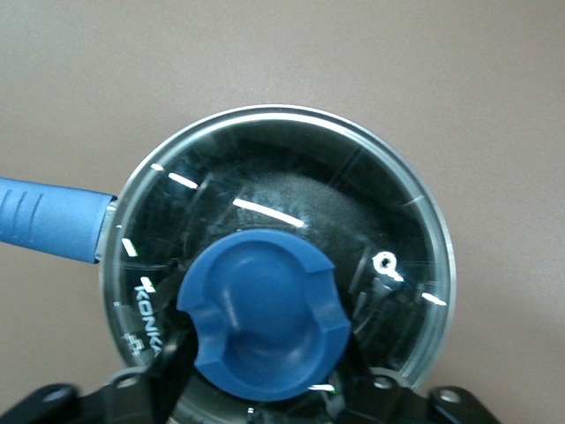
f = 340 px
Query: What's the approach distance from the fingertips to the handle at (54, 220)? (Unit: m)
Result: 0.016 meters
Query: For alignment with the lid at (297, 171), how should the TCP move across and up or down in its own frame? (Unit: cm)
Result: right 1.6 centimeters, up 8.3 centimeters
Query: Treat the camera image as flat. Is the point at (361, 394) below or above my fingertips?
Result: below
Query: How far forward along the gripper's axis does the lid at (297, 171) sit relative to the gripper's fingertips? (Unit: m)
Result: 0.006 meters
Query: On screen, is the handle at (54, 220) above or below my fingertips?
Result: above
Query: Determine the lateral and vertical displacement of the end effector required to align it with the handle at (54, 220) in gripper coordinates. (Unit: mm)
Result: left 109 millimeters, up 59 millimeters
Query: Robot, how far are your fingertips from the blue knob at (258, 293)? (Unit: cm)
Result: 4.9 centimeters
